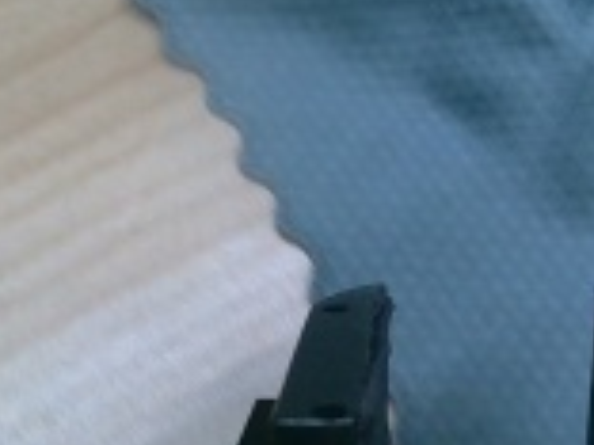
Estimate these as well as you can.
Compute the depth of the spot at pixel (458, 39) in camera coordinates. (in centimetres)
15.8 centimetres or so.
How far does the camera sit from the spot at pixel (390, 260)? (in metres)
About 0.133 metres.
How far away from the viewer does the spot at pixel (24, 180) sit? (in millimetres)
Looks like 143 millimetres.
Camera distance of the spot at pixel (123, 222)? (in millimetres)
139 millimetres or so.
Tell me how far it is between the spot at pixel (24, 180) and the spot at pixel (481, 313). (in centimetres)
Somewhere around 7.7 centimetres.
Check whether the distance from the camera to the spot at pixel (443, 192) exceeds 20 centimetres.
No
